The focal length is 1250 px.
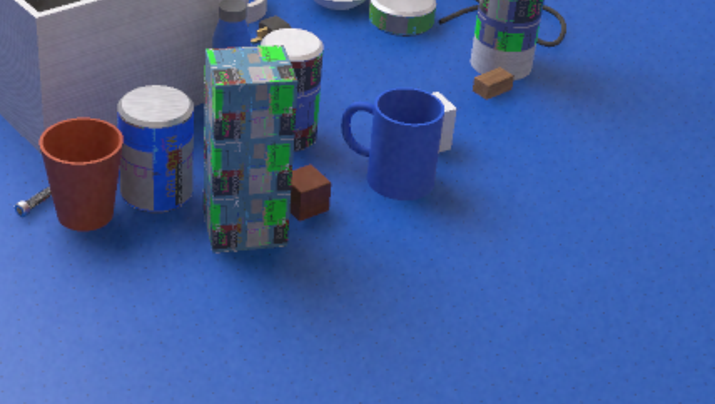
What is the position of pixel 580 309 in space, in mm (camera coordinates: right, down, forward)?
(210, 101, 1191)

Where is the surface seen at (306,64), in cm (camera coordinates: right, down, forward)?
(-5.3, -14.3, 129.1)

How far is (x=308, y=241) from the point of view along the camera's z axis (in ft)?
4.064

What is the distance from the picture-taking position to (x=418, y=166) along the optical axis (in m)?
1.282

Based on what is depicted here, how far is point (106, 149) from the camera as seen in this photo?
123.0cm

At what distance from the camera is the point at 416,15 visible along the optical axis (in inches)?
61.63

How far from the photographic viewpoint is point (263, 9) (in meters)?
1.590

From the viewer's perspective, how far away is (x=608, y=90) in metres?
1.516

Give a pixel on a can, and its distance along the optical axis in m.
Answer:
[156,147], 1.202 m

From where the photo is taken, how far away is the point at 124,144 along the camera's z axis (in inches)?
47.82

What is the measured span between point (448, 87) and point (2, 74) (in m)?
0.517

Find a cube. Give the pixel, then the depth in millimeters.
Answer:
(309, 192), 1247 millimeters

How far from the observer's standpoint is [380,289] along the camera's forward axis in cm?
119.0
